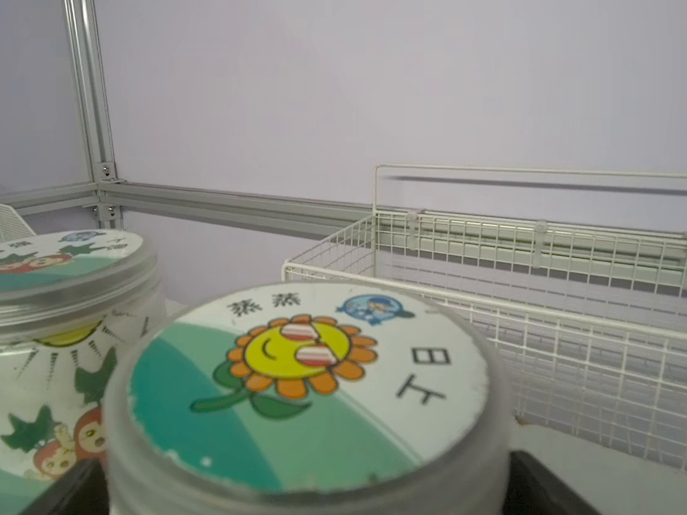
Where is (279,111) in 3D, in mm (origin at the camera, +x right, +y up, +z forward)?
(-74, 154, 455)

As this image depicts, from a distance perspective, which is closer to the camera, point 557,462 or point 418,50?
point 557,462

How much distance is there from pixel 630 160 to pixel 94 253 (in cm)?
35.3

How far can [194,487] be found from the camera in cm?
6.1

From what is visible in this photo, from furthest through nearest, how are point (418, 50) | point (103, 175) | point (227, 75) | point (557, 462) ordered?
point (103, 175), point (227, 75), point (418, 50), point (557, 462)

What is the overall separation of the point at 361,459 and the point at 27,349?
124 mm

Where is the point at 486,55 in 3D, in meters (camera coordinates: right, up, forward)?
(0.114, 0.153, 0.345)

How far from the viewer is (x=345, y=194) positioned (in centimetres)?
44.2

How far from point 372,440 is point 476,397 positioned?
23 millimetres

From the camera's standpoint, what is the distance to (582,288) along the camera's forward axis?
35.3 cm

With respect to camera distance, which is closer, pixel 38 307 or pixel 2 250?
pixel 38 307

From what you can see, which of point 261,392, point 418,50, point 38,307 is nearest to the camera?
point 261,392

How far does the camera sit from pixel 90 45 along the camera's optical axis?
1.907 ft

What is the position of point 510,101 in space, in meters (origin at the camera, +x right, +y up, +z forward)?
(0.131, 0.118, 0.346)

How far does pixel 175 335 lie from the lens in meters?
0.098

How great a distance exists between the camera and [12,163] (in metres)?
0.536

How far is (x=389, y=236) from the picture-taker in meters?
0.414

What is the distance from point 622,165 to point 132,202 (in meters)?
0.604

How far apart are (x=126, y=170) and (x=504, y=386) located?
0.676 meters

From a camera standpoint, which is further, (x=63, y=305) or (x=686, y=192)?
(x=686, y=192)

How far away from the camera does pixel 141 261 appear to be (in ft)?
0.510

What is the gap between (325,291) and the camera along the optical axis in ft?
0.402
